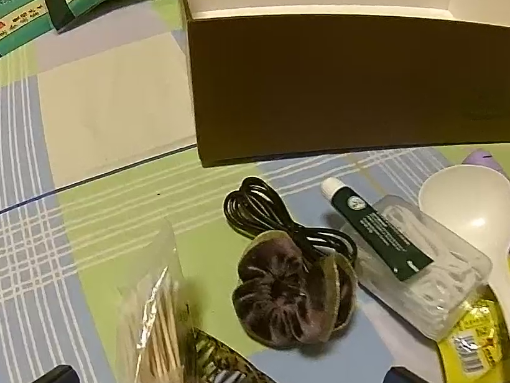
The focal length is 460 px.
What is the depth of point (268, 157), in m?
0.34
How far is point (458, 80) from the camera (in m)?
0.29
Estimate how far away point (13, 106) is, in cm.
38.2
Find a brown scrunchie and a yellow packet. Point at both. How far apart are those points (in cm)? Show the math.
Brown scrunchie: pixel (290, 301), depth ≈ 24.8 cm
Yellow packet: pixel (477, 360), depth ≈ 23.8 cm
Difference across the image ≈ 11.6 cm
Depth difference = 24.8 − 23.8 = 1.0 cm
Total distance = √(difference across the image² + depth difference²) = √(11.6² + 1.0²) = 11.6 cm
